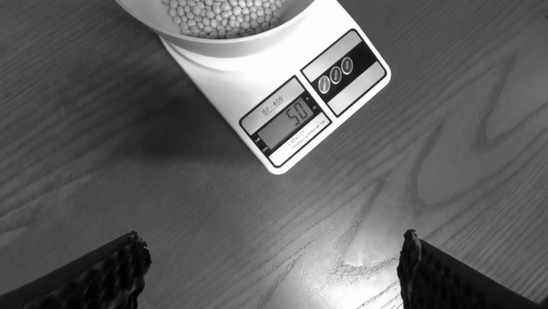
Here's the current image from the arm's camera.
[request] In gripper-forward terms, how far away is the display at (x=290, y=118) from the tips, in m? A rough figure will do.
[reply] 0.17 m
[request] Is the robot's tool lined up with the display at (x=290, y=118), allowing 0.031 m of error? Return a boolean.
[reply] true
